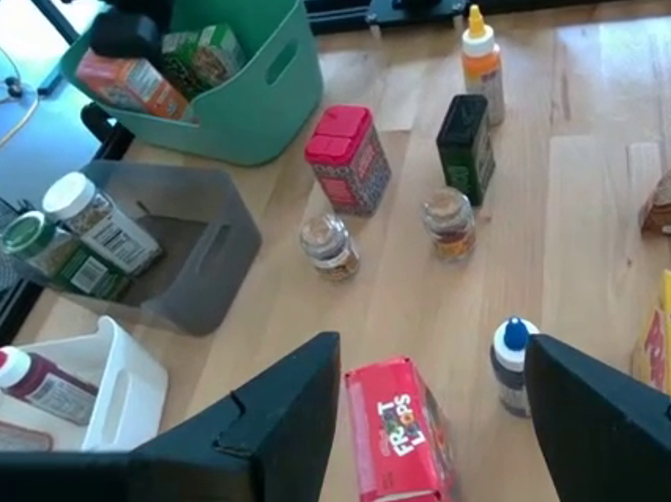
1. Which way, right or left, would I slide the gripper in a photo edit to move it toward the red-capped bottle near (27, 376)?
left
2. To start with the leftmost of the two items in the image, which should the arm pick up, the red-capped bottle near (27, 376) or the brown packet near (668, 213)?
the red-capped bottle
3. Which direction would be a mistaken instruction for sliding from the brown packet near (668, 213) over to the blue-capped bottle near (511, 339) in this image, right or left?
right
4. Does a band rising from the image's bottom edge touch the brown packet near (668, 213) before it touches the blue-capped bottle near (511, 339)?
no
